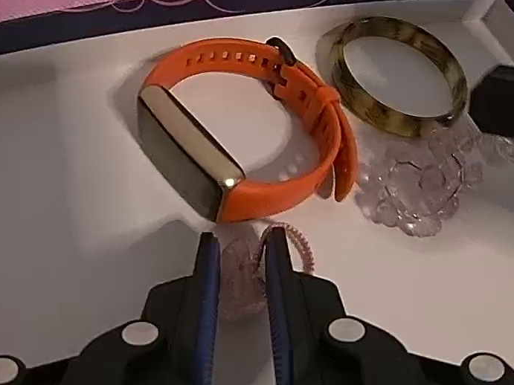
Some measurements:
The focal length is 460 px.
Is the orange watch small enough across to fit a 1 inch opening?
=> No.
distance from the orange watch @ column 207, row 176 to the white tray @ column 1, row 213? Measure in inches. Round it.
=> Roughly 3 inches.
